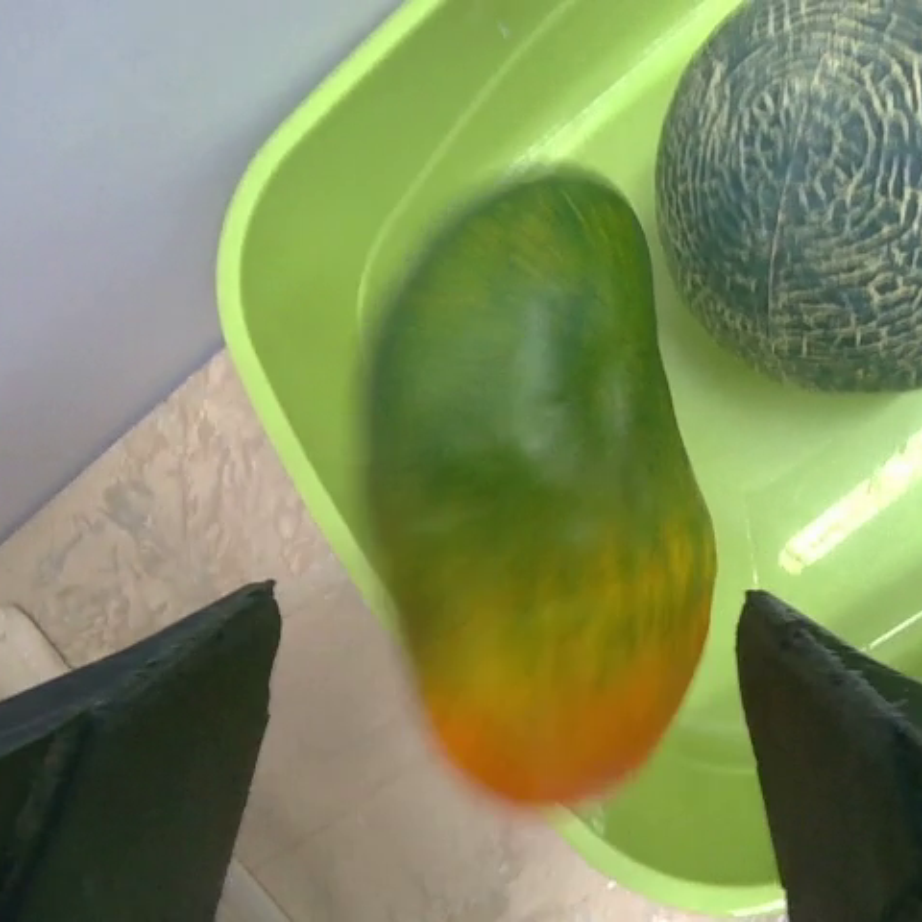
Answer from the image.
The round green melon located at x=882, y=183 is on the left or the right of the end effector?
right
Do I correct left or right to get aligned with the tub located at x=304, y=327?
left
Compute the distance along the gripper's forward axis from the finger tips to the round green melon located at x=882, y=183. I need it in millimetres.
92 mm
if the hand moves 70 mm straight ahead, does it still fall short of the tub located at x=304, y=327
Reply YES or NO.
YES
